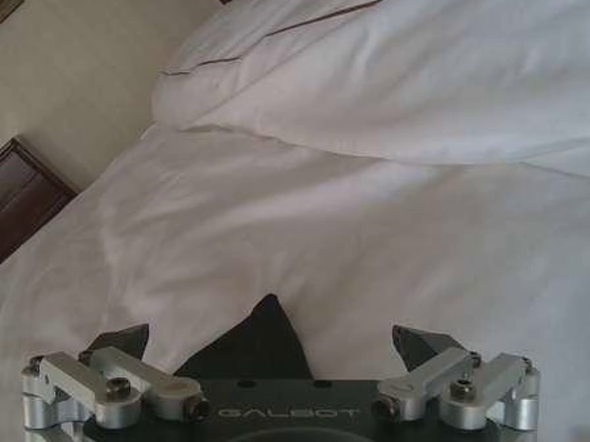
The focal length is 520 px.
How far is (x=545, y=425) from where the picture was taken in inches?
8.61

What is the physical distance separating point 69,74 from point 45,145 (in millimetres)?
479

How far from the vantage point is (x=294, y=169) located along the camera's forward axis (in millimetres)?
551

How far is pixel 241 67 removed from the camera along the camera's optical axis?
0.737 m

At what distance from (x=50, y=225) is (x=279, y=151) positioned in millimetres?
937

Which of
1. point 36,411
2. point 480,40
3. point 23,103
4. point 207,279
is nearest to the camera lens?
point 36,411

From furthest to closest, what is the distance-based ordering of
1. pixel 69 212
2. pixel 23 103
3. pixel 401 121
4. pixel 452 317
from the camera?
pixel 23 103 > pixel 69 212 > pixel 401 121 > pixel 452 317

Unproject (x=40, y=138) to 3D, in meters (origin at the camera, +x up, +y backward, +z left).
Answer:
(0.527, -3.150, 1.626)

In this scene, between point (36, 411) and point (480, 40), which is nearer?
point (36, 411)

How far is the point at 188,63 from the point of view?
3.649 ft

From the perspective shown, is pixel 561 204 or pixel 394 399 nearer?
pixel 394 399

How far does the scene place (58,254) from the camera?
0.990m

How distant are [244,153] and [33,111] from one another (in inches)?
115.95

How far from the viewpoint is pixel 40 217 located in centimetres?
281.3

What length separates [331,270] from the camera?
38.2 centimetres

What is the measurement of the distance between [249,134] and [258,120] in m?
0.048

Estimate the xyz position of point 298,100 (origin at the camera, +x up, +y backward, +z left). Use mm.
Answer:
(136, -585, -3)

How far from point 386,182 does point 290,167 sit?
0.161 m

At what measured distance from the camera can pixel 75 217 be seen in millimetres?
1172

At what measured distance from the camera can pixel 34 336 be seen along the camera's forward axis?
724mm

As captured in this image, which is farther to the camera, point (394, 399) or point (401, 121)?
point (401, 121)

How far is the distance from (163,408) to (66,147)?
3467 mm

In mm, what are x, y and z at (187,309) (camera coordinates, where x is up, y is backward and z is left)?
(-84, -479, 101)
